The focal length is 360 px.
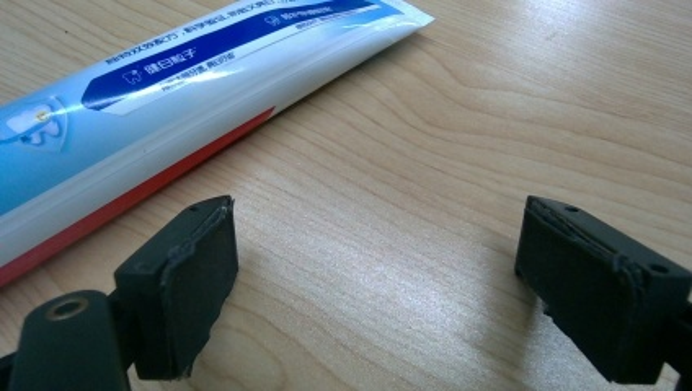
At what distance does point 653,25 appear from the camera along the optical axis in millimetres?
153

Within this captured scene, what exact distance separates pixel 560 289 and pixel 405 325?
40mm

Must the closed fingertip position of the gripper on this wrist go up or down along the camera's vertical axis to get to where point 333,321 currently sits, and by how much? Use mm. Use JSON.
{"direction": "down", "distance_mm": 28}

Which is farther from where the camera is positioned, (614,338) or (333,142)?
(333,142)

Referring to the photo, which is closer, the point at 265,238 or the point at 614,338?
the point at 614,338

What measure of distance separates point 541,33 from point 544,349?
0.13 metres

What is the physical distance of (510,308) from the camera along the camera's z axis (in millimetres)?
98

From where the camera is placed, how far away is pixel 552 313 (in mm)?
77

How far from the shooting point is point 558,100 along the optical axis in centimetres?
13.4

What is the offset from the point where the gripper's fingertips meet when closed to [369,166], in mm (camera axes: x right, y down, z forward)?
(-1, -16, 8)

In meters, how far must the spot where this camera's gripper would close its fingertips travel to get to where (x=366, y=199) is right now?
0.006

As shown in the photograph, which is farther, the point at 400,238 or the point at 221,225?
the point at 400,238

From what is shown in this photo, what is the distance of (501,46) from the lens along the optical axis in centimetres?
14.8

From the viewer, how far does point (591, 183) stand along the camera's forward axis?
0.382 ft

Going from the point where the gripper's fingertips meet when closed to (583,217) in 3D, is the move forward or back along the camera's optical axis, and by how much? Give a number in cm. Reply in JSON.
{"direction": "back", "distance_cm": 3.8}

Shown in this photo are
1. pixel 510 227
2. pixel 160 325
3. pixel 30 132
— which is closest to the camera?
pixel 160 325

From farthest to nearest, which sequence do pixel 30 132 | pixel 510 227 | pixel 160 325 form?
pixel 510 227 > pixel 30 132 > pixel 160 325

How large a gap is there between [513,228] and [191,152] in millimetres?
101

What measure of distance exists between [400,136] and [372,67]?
0.04 meters

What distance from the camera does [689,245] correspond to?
0.11m

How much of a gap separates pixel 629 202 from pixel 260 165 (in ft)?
0.40

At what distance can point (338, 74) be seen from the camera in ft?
0.43

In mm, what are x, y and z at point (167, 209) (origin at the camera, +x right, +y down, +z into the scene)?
(-57, 5, 114)

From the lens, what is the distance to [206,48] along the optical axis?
0.11 meters

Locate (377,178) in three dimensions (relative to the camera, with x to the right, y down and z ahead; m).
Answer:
(0.011, -0.006, 0.118)

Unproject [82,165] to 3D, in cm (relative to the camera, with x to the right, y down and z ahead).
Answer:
(-6.8, -0.8, 9.1)

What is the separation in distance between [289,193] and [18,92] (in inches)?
4.70
